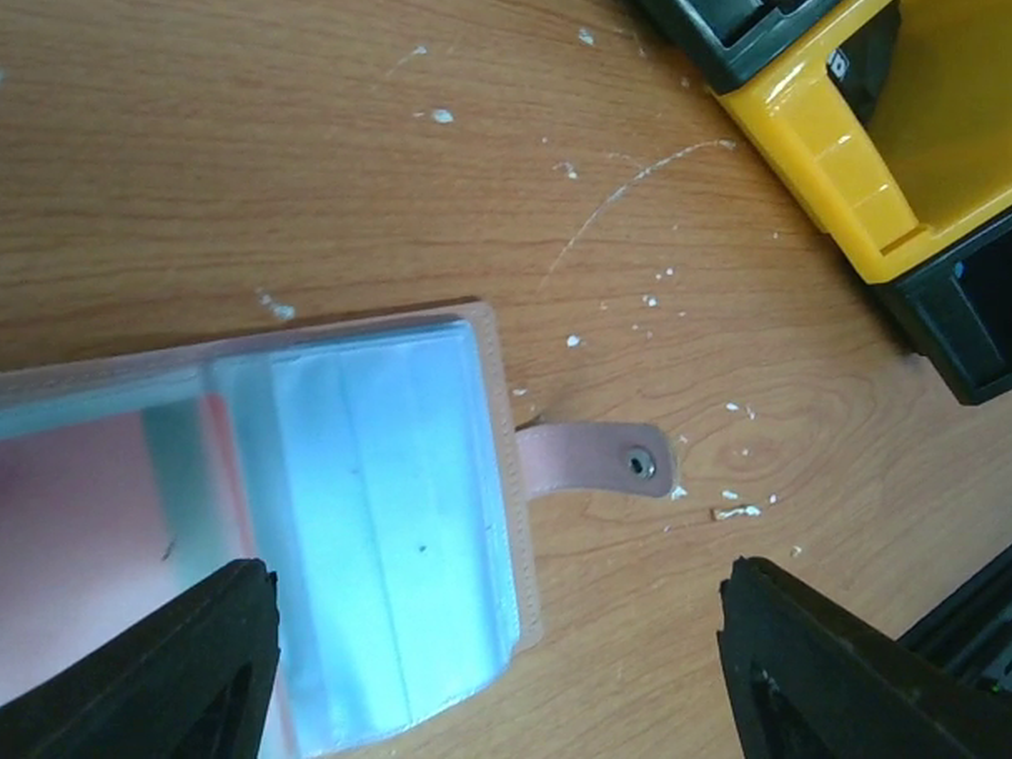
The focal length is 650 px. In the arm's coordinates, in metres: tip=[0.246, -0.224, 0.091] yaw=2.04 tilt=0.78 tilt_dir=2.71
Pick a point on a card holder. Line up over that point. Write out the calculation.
Card holder: pixel (353, 455)
Going straight down, the gripper lands at: (315, 518)
Gap right in the image: about 0.009 m
Gap up in the image: about 0.014 m
Image right, in the arm's axes = (cos(yaw), sin(yaw)) = (cos(2.04), sin(2.04)) = (-0.452, 0.892)
Image up, in the arm's axes = (-sin(yaw), cos(yaw)) = (-0.892, -0.452)
Move = gap right * image right + gap up * image up = 0.009 * (-0.452, 0.892) + 0.014 * (-0.892, -0.452) = (-0.017, 0.002) m
Goal = tip + move = (0.246, -0.224) + (-0.017, 0.002) = (0.229, -0.222) m
Distance to move = sqrt((-0.017)^2 + 0.002^2) = 0.017 m
Lined up to begin with (within 0.02 m)? 0.017 < 0.02, so yes
